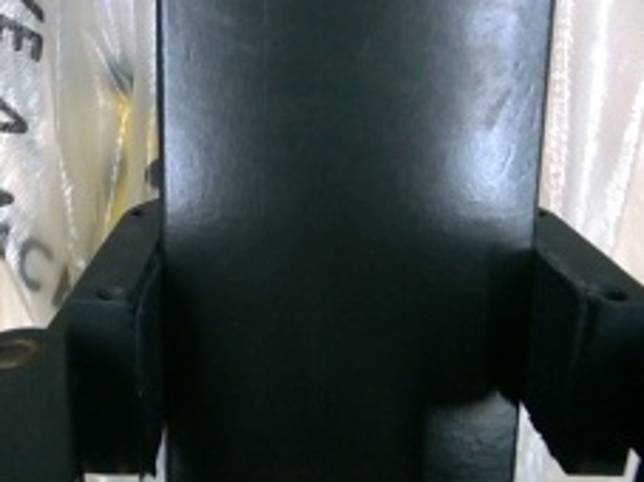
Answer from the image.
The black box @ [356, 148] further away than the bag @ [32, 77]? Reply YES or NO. NO.
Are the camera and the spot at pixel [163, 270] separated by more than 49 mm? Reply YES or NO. YES.
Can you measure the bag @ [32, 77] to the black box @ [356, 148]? 13.3 cm or so.
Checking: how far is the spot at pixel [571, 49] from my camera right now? 21.7 cm from the camera.
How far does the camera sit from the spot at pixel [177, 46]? Roughly 7.8 cm.
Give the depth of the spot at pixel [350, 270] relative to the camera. Estimated at 8.5 cm.
